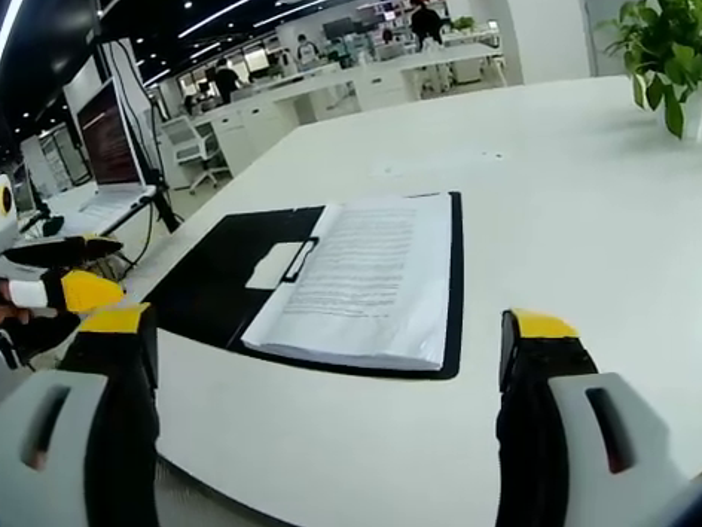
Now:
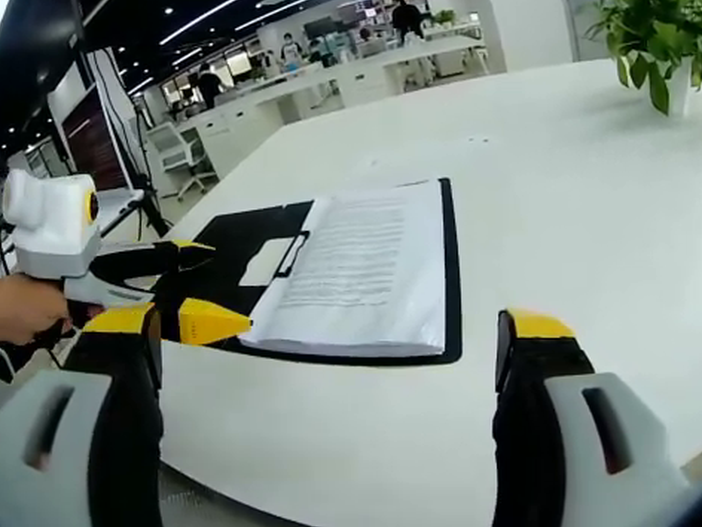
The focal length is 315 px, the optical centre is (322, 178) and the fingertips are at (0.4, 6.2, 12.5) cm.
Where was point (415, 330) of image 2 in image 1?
[415, 345]
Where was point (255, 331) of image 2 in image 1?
[258, 334]
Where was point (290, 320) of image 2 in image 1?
[295, 327]
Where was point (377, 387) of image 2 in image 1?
[377, 397]
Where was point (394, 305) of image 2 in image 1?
[397, 319]
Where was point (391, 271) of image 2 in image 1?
[396, 284]
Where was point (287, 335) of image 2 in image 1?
[291, 341]
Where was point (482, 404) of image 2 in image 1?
[482, 416]
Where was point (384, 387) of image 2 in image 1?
[385, 397]
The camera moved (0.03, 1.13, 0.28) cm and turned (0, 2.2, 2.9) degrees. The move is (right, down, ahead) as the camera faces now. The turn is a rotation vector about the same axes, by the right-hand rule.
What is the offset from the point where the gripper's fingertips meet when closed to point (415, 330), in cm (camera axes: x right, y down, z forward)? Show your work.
Match in image 1: (415, 345)
Lens distortion: too large to triangulate
Depth ≈ 24.3 cm
Right of the camera ≈ 8.1 cm
Down from the camera ≈ 13.2 cm
From the fingertips = (right, down, depth) − fingertips = (8.1, 13.2, 24.3) − (0.4, 6.2, 12.5) = (7.7, 7.0, 11.8) cm
Between the fingers? no
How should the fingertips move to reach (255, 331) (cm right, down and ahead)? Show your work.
Match in image 1: (258, 334)
Lens distortion: too large to triangulate
Depth ≈ 30.9 cm
Right of the camera ≈ -7.4 cm
Down from the camera ≈ 16.7 cm
From the fingertips = (right, down, depth) − fingertips = (-7.4, 16.7, 30.9) − (0.4, 6.2, 12.5) = (-7.8, 10.5, 18.4) cm
Between the fingers? no
